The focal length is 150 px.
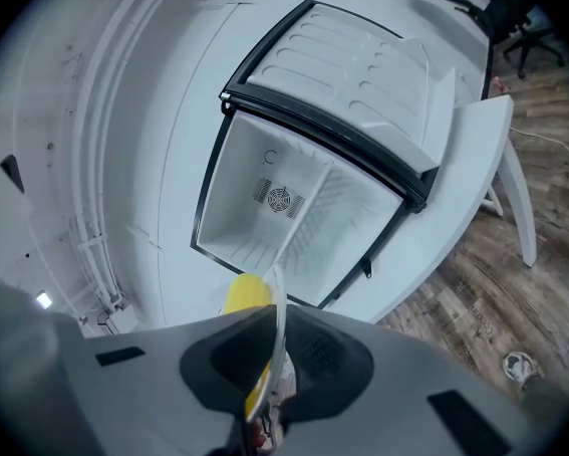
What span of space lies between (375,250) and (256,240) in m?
0.407

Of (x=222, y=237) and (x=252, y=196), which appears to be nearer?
(x=222, y=237)

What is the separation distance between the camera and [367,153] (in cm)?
23.2

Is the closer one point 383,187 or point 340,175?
point 383,187

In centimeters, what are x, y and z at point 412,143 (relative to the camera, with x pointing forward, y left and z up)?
(20.5, -22.9, 15.2)

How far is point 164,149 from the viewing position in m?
0.976

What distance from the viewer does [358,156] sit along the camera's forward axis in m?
0.245

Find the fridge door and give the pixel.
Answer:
(361, 67)

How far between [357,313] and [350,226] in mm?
267

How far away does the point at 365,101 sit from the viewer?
21.7cm

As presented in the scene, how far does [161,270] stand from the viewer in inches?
59.81

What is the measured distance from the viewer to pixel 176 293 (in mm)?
1633

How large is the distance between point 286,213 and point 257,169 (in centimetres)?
19.2

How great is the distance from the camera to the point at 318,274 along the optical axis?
520mm

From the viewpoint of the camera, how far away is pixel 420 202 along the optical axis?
0.254m

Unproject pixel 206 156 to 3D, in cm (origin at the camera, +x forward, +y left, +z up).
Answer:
(96.4, 56.0, 51.9)

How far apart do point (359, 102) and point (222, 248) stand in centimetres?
50.0

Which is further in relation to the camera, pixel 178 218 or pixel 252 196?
pixel 178 218
